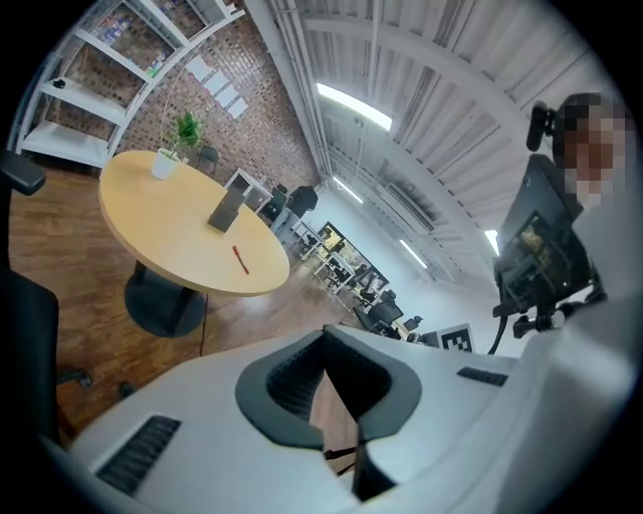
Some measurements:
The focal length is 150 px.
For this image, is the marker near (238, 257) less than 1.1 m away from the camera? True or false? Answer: true
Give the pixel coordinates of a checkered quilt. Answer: I can't see the checkered quilt here.
